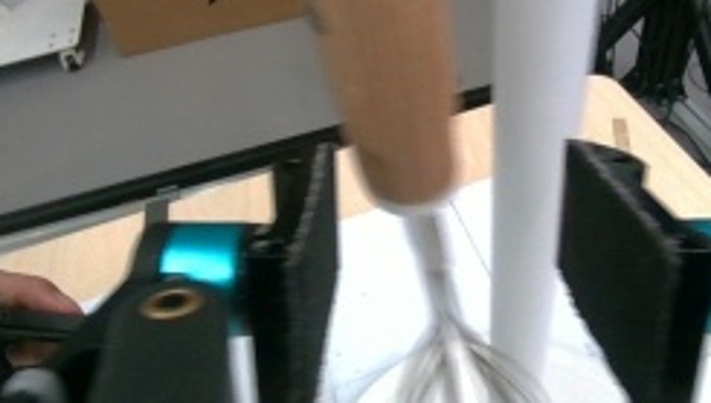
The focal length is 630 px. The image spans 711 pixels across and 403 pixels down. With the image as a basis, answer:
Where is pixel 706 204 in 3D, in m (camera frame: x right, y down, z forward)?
(0.276, 0.002, 0.482)

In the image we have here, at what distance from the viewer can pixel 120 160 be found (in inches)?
63.85

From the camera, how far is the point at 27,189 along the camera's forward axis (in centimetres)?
160.0

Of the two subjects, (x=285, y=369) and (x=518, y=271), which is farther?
(x=518, y=271)

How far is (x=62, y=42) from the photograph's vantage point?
1.882 metres

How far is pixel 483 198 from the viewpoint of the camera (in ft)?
1.627

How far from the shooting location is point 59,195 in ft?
5.138

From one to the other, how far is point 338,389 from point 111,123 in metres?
1.516

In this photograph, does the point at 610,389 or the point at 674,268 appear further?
the point at 610,389

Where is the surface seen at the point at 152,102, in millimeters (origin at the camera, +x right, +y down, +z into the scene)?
(-563, -276, 1769)

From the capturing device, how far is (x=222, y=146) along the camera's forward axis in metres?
1.595

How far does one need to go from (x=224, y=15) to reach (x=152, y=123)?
1.468 ft

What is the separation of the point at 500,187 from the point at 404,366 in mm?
278

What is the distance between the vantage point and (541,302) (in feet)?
0.558

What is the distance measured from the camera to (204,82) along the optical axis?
1.795 metres

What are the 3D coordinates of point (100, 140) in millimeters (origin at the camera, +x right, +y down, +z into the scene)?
(-672, -163, 1689)

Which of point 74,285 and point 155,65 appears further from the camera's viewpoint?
point 155,65

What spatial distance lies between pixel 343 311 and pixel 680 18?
1.203 m

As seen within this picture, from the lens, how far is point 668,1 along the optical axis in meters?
1.289

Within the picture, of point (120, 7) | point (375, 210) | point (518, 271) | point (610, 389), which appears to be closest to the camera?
point (518, 271)

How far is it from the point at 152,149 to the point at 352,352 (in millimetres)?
1335

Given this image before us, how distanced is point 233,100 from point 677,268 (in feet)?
5.613

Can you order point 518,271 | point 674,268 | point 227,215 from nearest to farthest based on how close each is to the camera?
1. point 674,268
2. point 518,271
3. point 227,215
